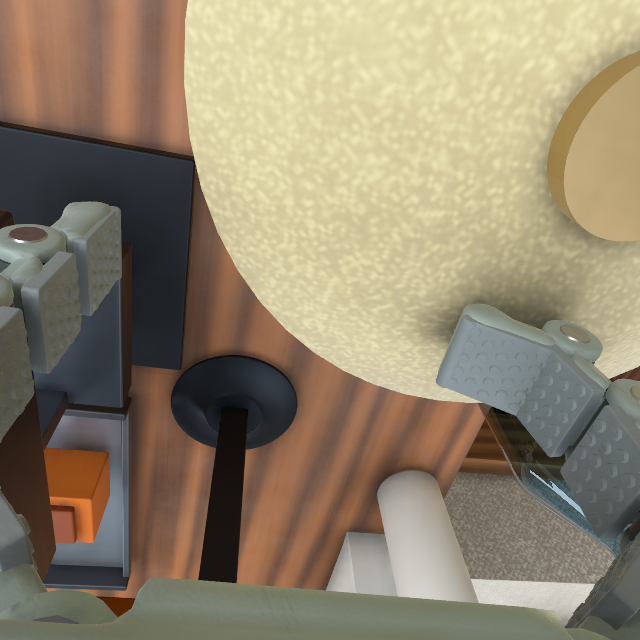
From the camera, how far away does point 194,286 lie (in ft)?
1.283

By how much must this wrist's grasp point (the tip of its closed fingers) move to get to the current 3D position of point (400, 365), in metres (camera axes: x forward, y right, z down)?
(0.018, 0.030, 0.028)

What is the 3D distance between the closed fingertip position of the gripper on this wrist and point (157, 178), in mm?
227

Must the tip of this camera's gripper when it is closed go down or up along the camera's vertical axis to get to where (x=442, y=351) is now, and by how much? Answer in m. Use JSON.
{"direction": "down", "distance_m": 0.023}

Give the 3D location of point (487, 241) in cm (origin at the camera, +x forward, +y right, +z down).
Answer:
(12.3, 4.2, -2.0)

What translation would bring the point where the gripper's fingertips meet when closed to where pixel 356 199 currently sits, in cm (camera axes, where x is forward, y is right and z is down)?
(-2.9, 1.1, -1.7)

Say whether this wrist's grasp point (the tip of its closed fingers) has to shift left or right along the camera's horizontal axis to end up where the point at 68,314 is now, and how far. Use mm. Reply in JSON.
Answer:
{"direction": "left", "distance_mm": 55}

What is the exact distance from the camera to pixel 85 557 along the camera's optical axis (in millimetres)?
552

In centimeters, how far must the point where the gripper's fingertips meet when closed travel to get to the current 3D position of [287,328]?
2.5

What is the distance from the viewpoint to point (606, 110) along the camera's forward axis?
3.93 inches

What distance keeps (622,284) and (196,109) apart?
0.122 m

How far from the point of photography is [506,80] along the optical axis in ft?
0.337

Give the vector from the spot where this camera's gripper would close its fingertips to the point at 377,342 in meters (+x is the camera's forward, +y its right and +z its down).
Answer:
(0.008, 0.021, 0.020)

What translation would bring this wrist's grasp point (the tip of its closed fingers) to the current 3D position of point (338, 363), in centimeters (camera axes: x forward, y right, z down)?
(2.7, 0.9, 2.8)

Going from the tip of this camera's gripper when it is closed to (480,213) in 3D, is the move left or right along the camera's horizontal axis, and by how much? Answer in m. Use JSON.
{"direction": "right", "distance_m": 0.041}

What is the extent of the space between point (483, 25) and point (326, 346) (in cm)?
10.2

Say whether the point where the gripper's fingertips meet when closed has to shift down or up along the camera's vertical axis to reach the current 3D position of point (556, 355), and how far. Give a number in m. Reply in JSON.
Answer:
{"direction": "down", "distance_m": 0.021}

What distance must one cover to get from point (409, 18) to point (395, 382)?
4.60 inches

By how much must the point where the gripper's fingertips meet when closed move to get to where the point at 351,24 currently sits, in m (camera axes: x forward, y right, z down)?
(-0.047, 0.009, -0.049)

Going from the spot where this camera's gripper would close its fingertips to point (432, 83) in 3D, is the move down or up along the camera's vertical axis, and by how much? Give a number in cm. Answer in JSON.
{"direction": "up", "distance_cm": 3.6}
